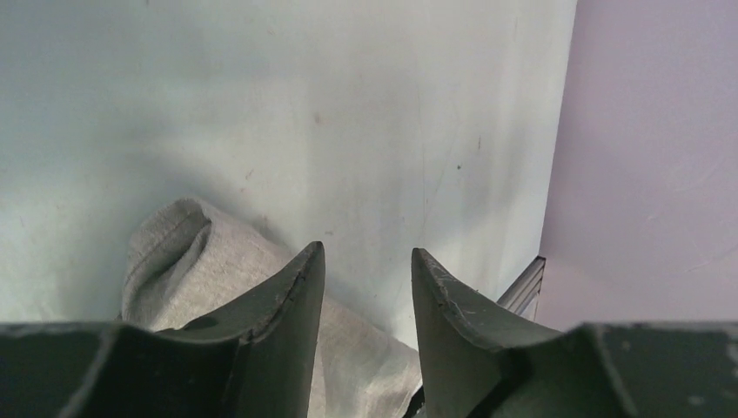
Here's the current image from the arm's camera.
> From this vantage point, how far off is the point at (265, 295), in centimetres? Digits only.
9.3
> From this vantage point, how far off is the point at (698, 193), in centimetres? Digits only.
59.3
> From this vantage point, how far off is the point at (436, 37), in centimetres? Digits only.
30.5
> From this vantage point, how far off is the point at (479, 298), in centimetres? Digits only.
9.2
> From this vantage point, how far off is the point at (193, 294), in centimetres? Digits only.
16.1
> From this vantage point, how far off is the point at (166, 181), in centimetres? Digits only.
16.6
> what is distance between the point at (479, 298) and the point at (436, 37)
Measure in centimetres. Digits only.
27.0
